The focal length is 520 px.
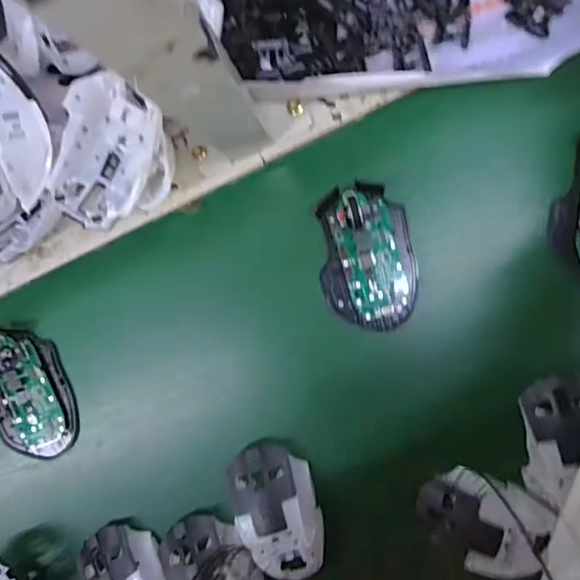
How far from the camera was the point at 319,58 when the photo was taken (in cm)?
40.3

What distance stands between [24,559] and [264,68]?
471 millimetres

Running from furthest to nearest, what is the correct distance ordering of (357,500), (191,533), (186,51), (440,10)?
(357,500) > (191,533) > (440,10) > (186,51)

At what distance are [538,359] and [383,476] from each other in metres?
0.170

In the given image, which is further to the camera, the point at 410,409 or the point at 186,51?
the point at 410,409

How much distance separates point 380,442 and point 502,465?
106 millimetres

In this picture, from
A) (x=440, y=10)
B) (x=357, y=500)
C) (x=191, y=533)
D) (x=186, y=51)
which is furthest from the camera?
(x=357, y=500)

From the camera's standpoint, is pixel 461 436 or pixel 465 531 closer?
pixel 465 531

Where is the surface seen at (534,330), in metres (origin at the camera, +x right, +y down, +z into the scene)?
(0.200, 0.033, 0.428)

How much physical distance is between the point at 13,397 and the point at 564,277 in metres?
0.461

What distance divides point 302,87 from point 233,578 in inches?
15.39

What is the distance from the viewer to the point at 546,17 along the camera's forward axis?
0.385m

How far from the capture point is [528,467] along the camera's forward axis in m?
0.417

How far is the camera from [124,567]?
43.2cm

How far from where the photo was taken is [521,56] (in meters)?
0.386

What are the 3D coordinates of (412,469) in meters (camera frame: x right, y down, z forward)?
(0.110, 0.160, 0.468)

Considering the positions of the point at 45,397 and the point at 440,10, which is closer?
the point at 440,10

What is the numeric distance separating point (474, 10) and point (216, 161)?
22.5cm

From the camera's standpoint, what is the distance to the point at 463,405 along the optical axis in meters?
0.457

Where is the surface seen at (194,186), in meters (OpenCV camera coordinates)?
(-0.077, -0.084, 0.424)

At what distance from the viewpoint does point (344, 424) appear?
0.500 meters

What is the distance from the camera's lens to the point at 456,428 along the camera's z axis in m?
0.458

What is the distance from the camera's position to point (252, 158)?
416mm
